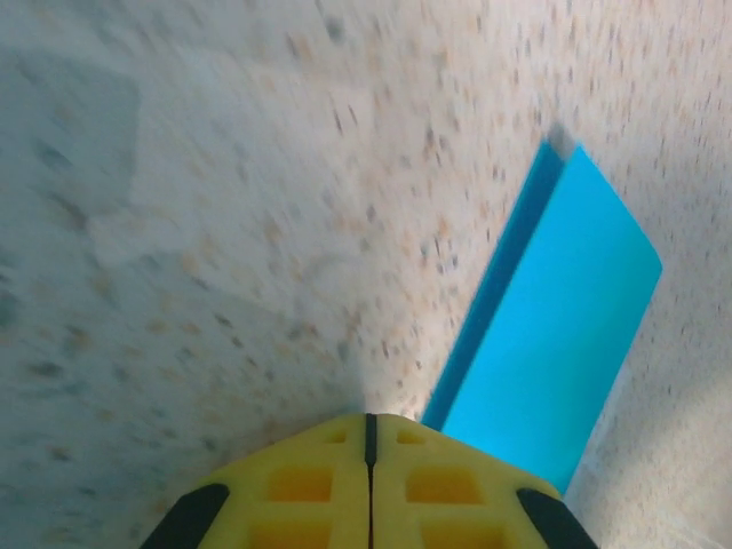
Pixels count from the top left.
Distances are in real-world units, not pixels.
What is the distance between point x=610, y=247 and point x=273, y=204, measured point to point?
12.1 centimeters
Give me the depth of point x=273, y=204.
7.3 centimeters
Tell which is farther away: point x=148, y=429 or point x=610, y=247.
point x=610, y=247
Straight-line distance, point x=120, y=486 to point x=480, y=109?
9.8 centimeters
For this image, is the camera closer to point x=120, y=486 or not, when compared with point x=480, y=109?
yes
I'd like the distance from the camera to point x=315, y=180.
7.7 centimeters
distance from camera to point x=267, y=440?
8.3 centimeters
How far would I have to move to get from point x=267, y=440 to point x=315, y=180 in a straight line?
4.9 centimeters
